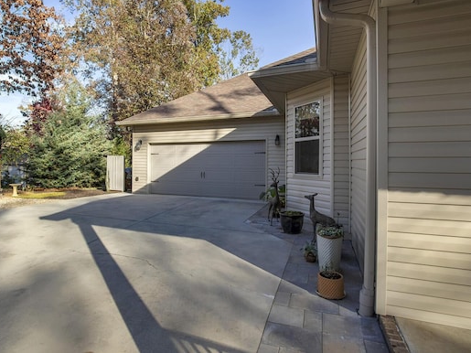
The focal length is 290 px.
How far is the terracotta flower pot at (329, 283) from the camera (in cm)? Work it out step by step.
Edge pixels: (330, 270), (330, 300)
Physical span ≈ 27.2 cm
Span in the image = 300 − 270 = 30 px
Depth = focal length × physical span / span in the image = 290 × 27.2 / 30 = 262.9 cm
